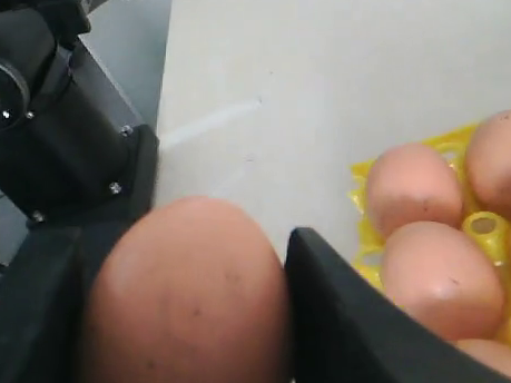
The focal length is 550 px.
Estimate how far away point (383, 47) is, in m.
0.445
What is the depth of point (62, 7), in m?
0.315
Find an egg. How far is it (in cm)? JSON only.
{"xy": [186, 333], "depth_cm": 8.4}
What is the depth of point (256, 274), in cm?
9.4
